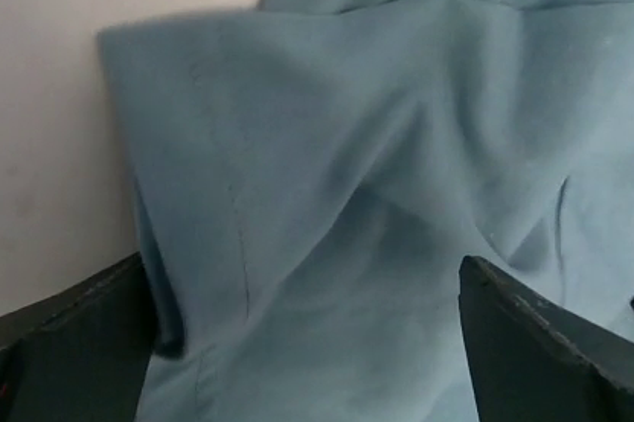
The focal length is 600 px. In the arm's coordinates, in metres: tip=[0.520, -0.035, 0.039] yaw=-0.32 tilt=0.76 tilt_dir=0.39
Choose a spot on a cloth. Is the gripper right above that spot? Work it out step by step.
Cloth: pixel (476, 64)
Where the gripper would land: (292, 251)
Error right in the picture ≈ 0.061 m
Error up in the picture ≈ 0.042 m
Picture right, in the arm's axes = (cos(yaw), sin(yaw)) = (cos(-0.32), sin(-0.32)) = (0.949, -0.315)
Picture up, in the arm's axes = (-sin(yaw), cos(yaw)) = (0.315, 0.949)
Move = error right * picture right + error up * picture up = 0.061 * (0.949, -0.315) + 0.042 * (0.315, 0.949) = (0.071, 0.021) m
New position = tip + move = (0.520, -0.035) + (0.071, 0.021) = (0.591, -0.014) m
Distance to move = sqrt(0.071^2 + 0.021^2) = 0.074 m
Lined up (within 0.02 m)? 0.074 >= 0.02, so no
